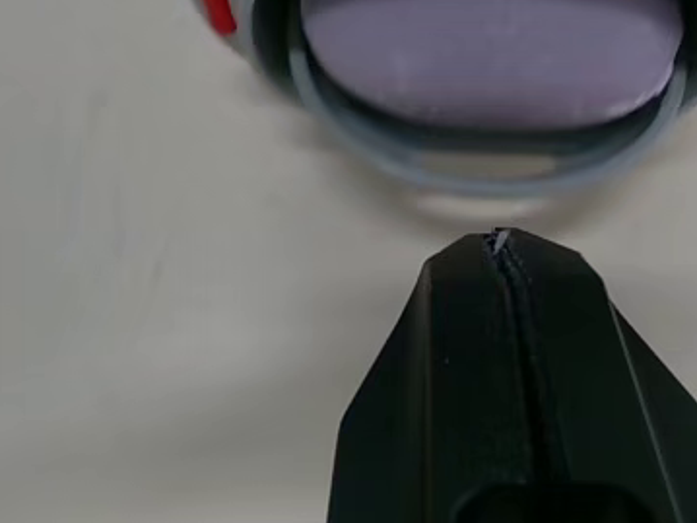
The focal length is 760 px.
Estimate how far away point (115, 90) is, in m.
0.126
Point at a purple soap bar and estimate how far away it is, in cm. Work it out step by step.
Position in the image: (466, 49)
Edges: (306, 38), (673, 62)
Size in the image = sqrt((673 - 306)^2 + (62 - 38)^2) = 368 px
Physical size ≈ 4.9 cm
Depth = focal length * physical size / size in the image = 760 * 4.9 / 368 = 10.1 cm
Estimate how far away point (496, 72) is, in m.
0.099
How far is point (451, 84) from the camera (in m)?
0.100
